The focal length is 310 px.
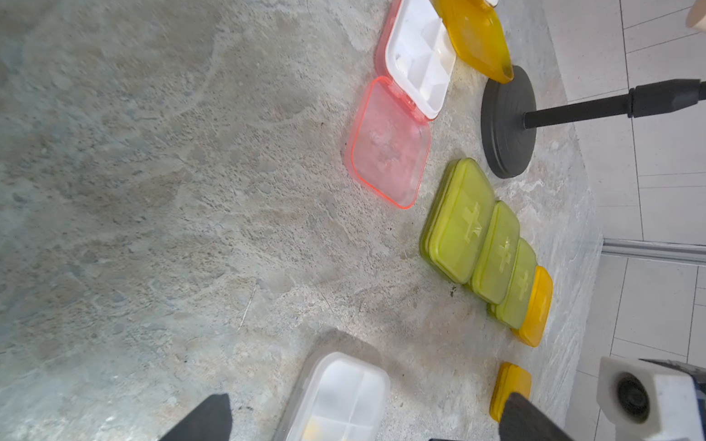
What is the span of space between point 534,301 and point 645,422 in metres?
0.254

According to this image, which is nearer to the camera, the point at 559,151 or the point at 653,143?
the point at 559,151

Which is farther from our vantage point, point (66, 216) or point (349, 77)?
point (349, 77)

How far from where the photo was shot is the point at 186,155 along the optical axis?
14.1 centimetres

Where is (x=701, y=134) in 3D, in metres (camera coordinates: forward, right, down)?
(0.456, 0.542, -0.126)

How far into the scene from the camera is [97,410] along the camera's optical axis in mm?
124

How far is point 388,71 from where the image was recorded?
20.7cm

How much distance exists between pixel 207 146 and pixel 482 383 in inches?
14.18

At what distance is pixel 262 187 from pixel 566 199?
537 millimetres

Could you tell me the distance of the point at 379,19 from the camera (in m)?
0.214

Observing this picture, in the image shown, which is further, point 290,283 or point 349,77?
point 349,77

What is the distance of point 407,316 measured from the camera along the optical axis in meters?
0.248

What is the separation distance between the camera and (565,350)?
1.839 feet

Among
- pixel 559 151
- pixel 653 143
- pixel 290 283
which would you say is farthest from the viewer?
pixel 653 143

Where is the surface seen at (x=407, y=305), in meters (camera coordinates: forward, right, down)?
(0.247, 0.045, 0.066)

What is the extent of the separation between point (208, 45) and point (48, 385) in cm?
14.3

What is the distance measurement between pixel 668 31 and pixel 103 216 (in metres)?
0.609

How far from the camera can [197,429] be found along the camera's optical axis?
0.243ft

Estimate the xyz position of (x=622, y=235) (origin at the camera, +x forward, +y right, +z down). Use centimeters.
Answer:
(70.3, 64.7, 3.4)

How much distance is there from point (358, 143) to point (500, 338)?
306 mm

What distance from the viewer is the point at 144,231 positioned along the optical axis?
0.132 meters

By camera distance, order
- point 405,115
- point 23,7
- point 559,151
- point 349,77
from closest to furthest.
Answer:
point 23,7, point 349,77, point 405,115, point 559,151

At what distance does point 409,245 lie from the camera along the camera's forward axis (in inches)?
9.67
